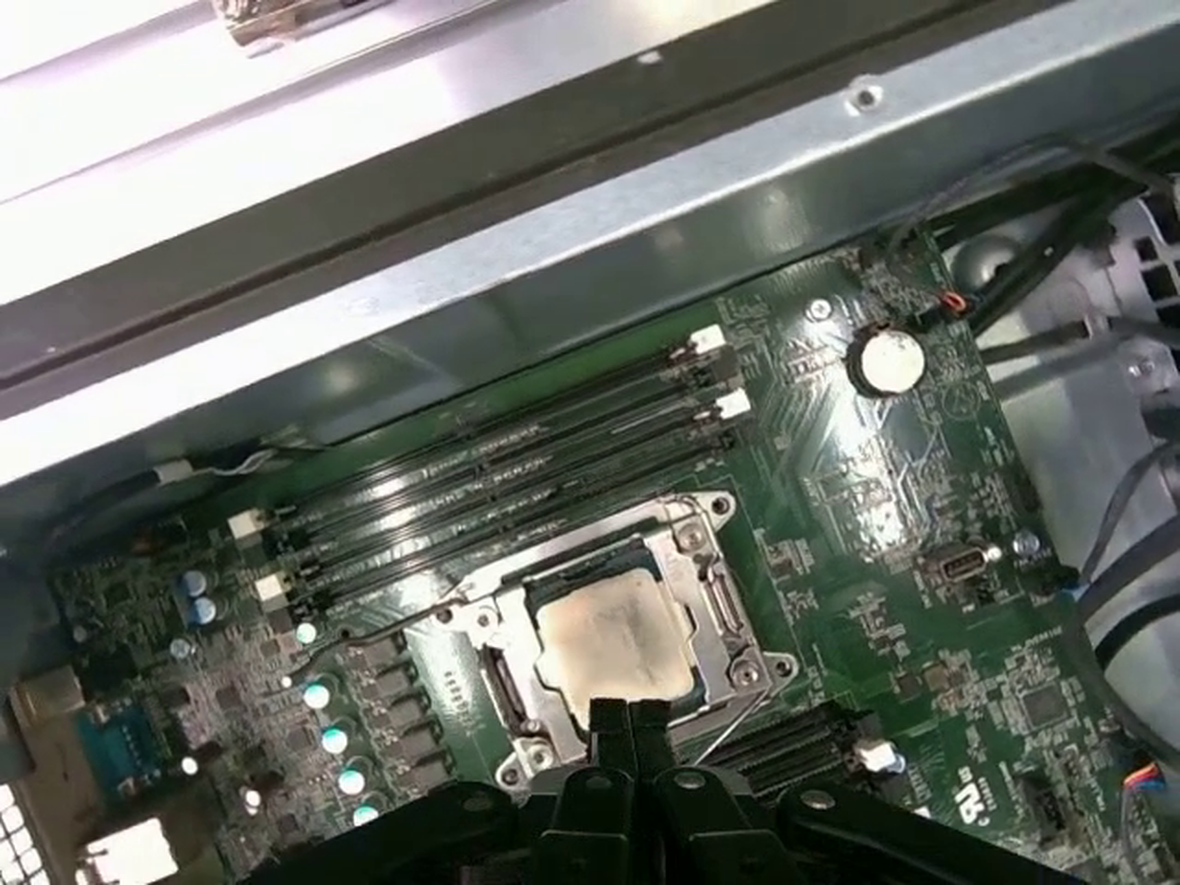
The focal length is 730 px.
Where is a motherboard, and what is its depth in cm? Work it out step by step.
Position in the image: (751, 511)
Opposite edges: (209, 842), (1048, 543)
Span in the image = sqrt((1048 - 209)^2 + (842 - 543)^2) = 891 px
Real span ≈ 28.5 cm
Distance = focal length * real span / span in the image = 730 * 28.5 / 891 = 23.4 cm
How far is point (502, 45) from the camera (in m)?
0.26
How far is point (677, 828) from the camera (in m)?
0.10
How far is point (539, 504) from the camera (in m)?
0.23
